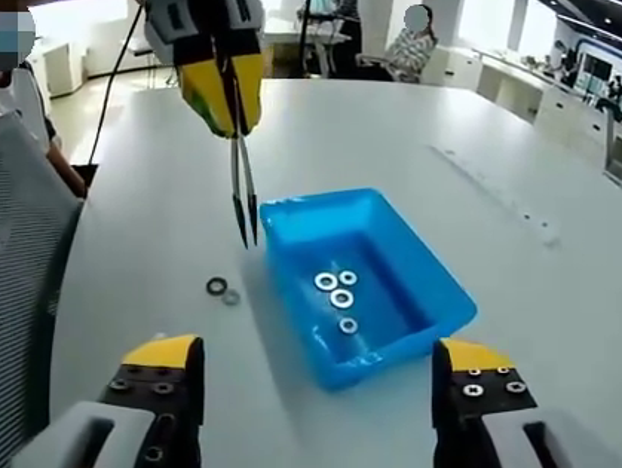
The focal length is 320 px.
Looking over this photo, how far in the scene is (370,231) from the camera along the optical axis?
0.32m

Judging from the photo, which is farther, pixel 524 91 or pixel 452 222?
pixel 524 91

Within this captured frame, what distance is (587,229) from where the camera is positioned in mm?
386

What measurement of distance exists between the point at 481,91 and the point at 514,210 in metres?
3.10

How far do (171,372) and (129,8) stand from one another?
15.131 feet

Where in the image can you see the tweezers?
(248,199)

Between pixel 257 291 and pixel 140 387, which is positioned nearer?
pixel 140 387

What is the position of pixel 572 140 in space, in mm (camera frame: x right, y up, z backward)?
(2014, 659, -1714)

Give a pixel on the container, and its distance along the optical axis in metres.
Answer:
(438, 306), 0.238 metres

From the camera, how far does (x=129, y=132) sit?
48.1 cm

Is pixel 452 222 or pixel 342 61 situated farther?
pixel 342 61

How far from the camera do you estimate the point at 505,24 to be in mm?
3727

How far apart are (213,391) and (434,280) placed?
0.19 m

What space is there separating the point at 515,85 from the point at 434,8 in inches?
69.46

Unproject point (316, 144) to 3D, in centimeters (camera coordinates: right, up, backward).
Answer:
(0.9, 14.5, -49.6)

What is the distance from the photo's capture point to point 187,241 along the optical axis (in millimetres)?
304

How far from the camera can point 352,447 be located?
0.17 metres

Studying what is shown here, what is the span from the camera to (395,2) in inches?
137.25

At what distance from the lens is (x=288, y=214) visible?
28.8cm
